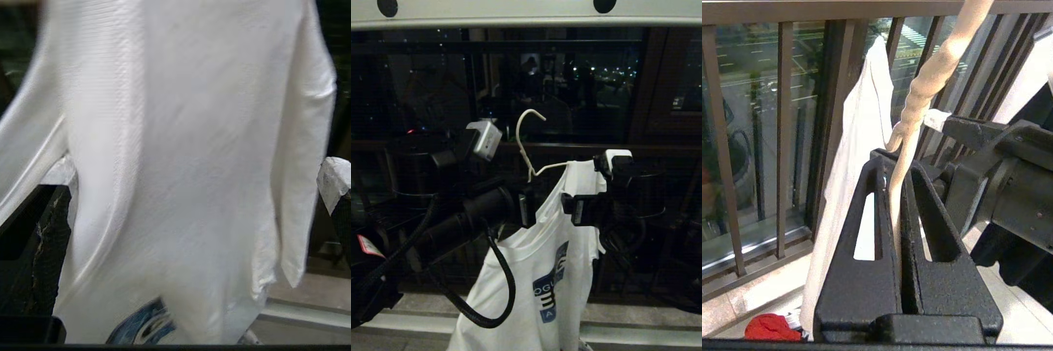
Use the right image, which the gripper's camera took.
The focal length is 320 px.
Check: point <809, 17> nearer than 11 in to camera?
nope
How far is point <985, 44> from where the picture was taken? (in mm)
Somewhere near 1011 mm.
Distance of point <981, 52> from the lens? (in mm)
Point <981, 52> sits about 1029 mm away.
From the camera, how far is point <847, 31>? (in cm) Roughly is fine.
I'd estimate 61 cm.
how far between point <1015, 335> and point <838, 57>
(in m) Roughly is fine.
My estimate is 1.36 m.
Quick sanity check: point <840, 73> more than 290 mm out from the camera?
yep
